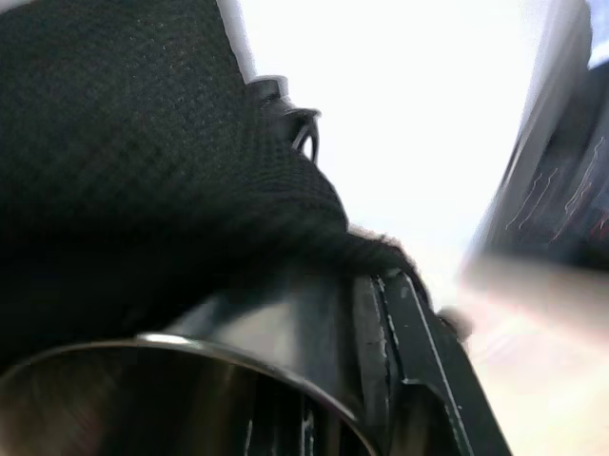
the surface at x=390, y=319 depth value ... 0.06 m
distance the surface at x=318, y=284 to the surface at x=160, y=136 ... 0.04 m
depth to the surface at x=62, y=167 ... 0.06 m
camera-to-surface at x=386, y=297 distance ... 0.07 m
range to the surface at x=318, y=284 ... 0.06 m
the surface at x=401, y=300 distance from lens ... 0.06 m
the surface at x=439, y=336 distance from viewpoint ... 0.06 m
